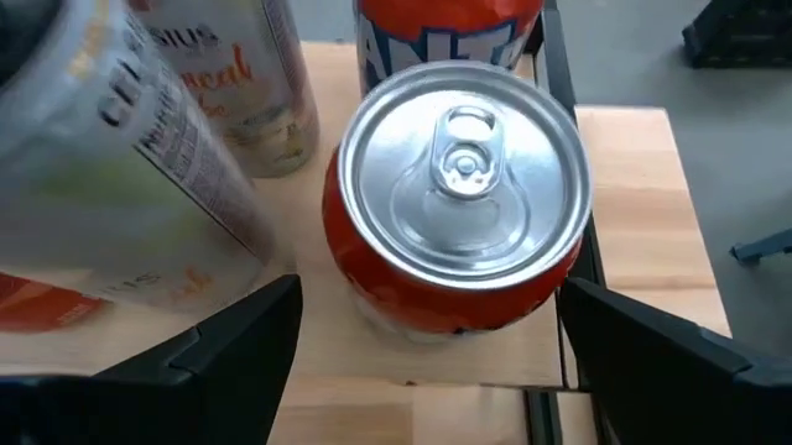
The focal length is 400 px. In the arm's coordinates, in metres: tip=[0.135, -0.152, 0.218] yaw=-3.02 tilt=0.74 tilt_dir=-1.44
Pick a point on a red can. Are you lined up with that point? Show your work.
Red can: at (460, 197)
Spot straight below the gripper: (442, 291)
Offset right in the image ≈ 0.002 m
Offset up in the image ≈ 0.015 m
Image right, in the arm's axes = (cos(yaw), sin(yaw)) = (cos(-3.02), sin(-3.02)) = (-0.993, -0.121)
Image up, in the arm's axes = (-sin(yaw), cos(yaw)) = (0.121, -0.993)
Move = offset right × image right + offset up × image up = 0.002 × (-0.993, -0.121) + 0.015 × (0.121, -0.993) = (0.000, -0.015) m
Target = tip + move = (0.135, -0.152) + (0.000, -0.015) = (0.135, -0.167) m
Distance to move = √(0.000² + (-0.015)²) = 0.015 m
Lined up (within 0.02 m)? 0.015 < 0.02, so yes
